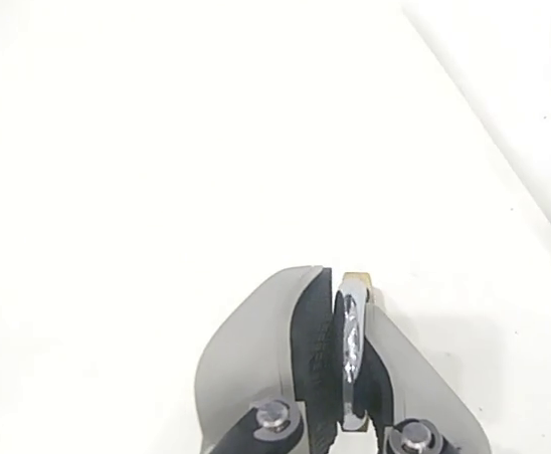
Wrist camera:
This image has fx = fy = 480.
[INFO] pixel column 390, row 377 depth value: 90 mm
[INFO] pixel column 460, row 85 camera range: 171 mm
[INFO] depth to pixel column 538, row 231: 155 mm
